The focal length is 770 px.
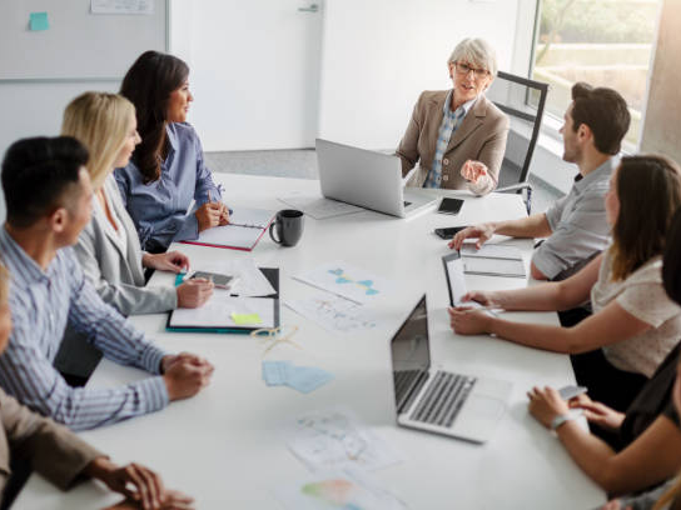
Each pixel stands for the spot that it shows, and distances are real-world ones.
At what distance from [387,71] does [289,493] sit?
5.05 meters

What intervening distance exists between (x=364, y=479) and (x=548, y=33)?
5232mm

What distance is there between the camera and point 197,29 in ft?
18.0

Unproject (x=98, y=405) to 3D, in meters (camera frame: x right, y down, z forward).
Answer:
(-0.48, 0.30, 1.52)

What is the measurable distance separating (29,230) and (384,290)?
992 mm

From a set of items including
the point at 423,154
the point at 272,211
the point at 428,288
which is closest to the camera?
the point at 428,288

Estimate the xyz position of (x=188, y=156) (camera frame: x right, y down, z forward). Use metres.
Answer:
(-0.56, -0.36, 2.83)

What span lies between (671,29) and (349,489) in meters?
3.42

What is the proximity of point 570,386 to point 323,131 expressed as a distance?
4.50 meters

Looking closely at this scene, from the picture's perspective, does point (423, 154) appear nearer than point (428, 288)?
No

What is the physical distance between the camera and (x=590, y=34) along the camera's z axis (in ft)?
17.5

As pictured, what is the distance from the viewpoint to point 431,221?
9.09ft

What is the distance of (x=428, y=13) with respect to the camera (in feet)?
19.5

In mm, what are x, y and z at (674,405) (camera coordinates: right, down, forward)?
(592, 268, 1369)

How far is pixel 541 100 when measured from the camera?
3290mm

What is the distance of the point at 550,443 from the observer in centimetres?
155

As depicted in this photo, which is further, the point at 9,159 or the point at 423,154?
the point at 423,154

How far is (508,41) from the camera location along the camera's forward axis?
6203 millimetres

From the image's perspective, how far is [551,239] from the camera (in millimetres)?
2390

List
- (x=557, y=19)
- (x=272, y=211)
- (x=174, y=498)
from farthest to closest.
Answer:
(x=557, y=19), (x=272, y=211), (x=174, y=498)

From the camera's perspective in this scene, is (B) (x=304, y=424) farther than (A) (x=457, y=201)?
No

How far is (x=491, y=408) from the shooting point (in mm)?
1633

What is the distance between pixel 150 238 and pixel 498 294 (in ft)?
4.10
